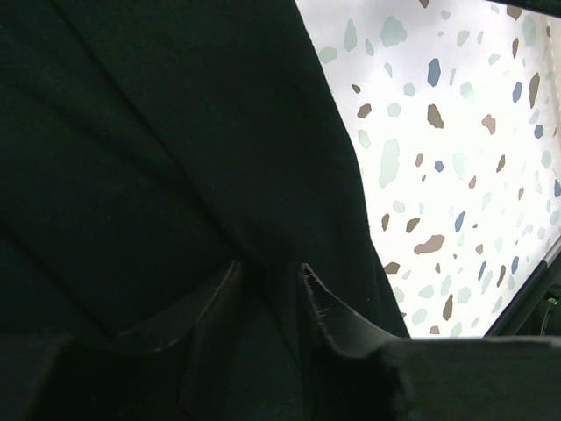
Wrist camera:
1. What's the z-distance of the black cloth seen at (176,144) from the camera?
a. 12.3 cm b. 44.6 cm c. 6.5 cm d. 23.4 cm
a
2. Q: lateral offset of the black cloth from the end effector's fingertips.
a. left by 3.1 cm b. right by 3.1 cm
a
